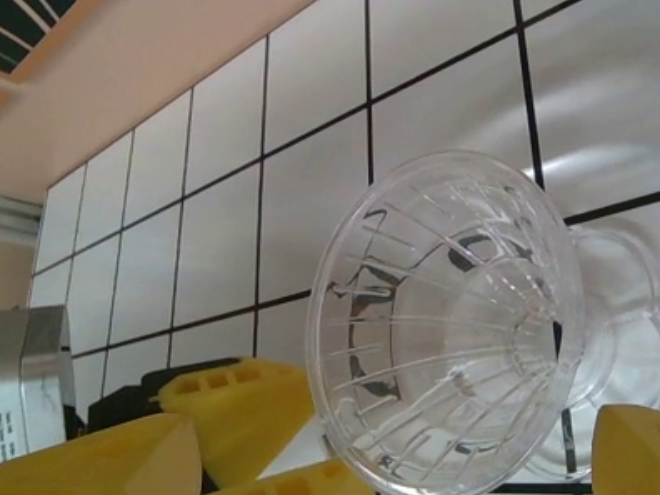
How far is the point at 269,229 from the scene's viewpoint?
0.416 meters

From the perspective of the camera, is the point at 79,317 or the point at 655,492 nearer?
the point at 655,492

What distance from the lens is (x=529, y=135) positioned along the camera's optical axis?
0.283 meters

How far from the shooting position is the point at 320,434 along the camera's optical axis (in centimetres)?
34.4

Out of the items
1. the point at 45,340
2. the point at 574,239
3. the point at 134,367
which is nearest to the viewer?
the point at 45,340

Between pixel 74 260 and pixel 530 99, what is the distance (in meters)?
0.496

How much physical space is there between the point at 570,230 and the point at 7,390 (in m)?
0.203

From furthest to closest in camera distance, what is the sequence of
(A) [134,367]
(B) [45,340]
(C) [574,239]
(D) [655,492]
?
(A) [134,367] > (C) [574,239] > (B) [45,340] > (D) [655,492]

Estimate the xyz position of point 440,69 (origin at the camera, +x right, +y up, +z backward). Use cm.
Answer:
(5.7, 9.2, -33.2)

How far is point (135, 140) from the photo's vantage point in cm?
60.1

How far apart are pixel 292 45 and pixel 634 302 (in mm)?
293

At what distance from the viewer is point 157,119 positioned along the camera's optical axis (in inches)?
22.65

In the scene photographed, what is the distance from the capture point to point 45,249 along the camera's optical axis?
712 mm

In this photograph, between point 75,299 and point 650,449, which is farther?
point 75,299

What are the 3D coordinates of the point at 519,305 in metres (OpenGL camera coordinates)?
(0.066, -0.020, -0.228)

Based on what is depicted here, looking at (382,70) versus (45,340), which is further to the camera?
(382,70)

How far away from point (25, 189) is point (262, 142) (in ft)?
1.400

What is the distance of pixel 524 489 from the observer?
25.4cm

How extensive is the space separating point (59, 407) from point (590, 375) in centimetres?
18.0

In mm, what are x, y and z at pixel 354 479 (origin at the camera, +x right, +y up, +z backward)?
(8, -74, -215)

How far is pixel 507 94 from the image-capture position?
0.973 ft

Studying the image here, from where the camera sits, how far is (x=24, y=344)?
195 mm

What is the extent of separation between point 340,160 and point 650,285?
194 millimetres
